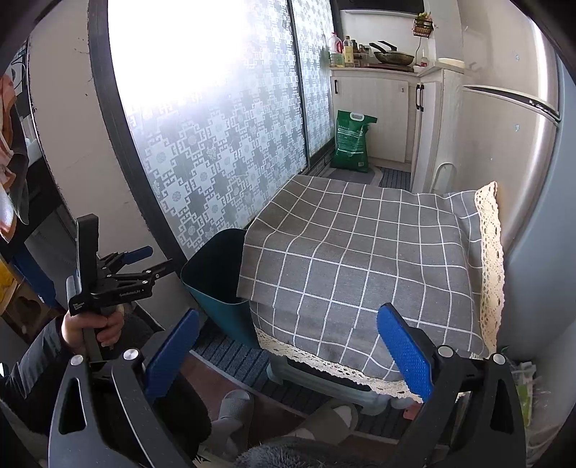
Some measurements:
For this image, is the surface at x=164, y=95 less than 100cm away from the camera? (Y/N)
Y
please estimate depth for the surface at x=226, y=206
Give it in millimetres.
The depth is 721mm.
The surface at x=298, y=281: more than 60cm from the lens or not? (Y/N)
N
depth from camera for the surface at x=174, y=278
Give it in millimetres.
I'd say 531mm.
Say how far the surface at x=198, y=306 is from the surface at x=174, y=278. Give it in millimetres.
151mm
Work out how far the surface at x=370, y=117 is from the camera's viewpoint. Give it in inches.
Its depth is about 48.1in.
